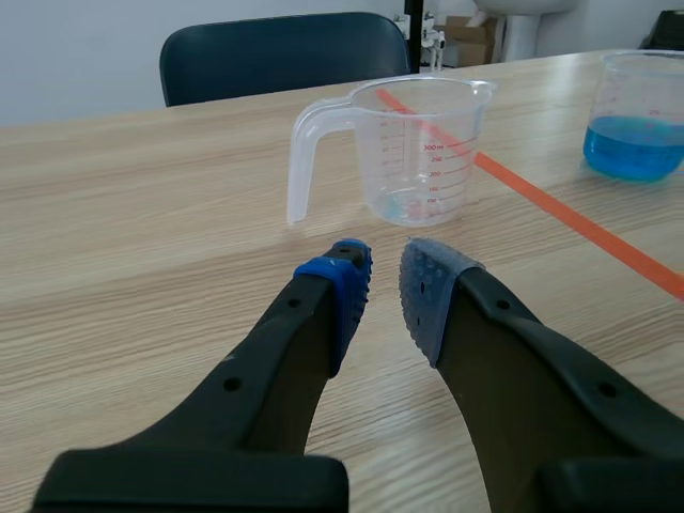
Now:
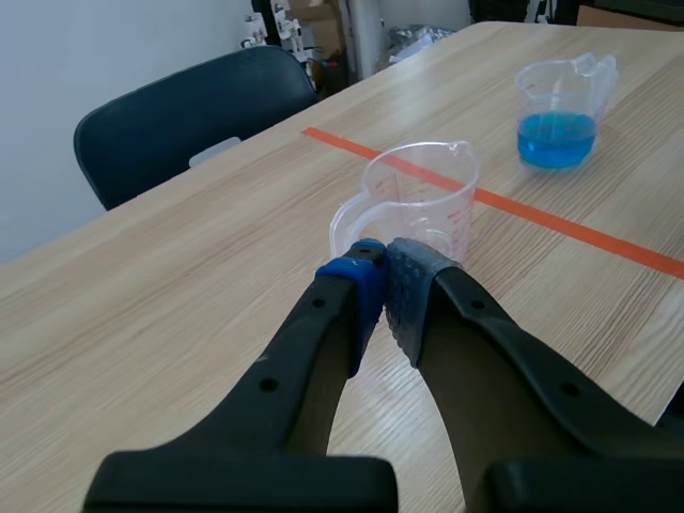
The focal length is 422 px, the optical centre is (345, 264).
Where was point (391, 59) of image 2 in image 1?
hidden
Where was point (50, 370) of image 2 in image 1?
[9, 200]
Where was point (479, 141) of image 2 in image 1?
[545, 137]
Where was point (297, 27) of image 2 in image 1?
[442, 39]
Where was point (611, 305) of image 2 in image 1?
[602, 324]
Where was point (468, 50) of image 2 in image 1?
[589, 66]
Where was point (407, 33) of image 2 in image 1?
hidden
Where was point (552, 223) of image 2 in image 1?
[578, 225]
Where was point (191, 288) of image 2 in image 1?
[170, 176]
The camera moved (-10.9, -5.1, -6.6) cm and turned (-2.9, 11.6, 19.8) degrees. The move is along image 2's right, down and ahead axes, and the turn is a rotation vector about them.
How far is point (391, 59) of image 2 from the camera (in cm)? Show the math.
Match in image 1: hidden, so can't triangulate
Estimated depth ≈ 236.6 cm
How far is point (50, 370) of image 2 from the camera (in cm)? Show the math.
Match in image 1: (9, 200)
Lens distortion: small
Corrected for the turn = (9, 200) rotated by (2.9, -11.6, -19.8) degrees = (-167, 323)
Disparity in x = -167 - 50 = -217 px
Pixels from centre = -167 - 345 = -512 px
Depth = (focal length * move right - pixels from centre * move ahead) / disparity = (422 * (-10.9) - (-512) * (-6.6)) / (-217) = (-4599.8 - 3379.2) / (-217) = -7979 / (-217) = 36.8 cm
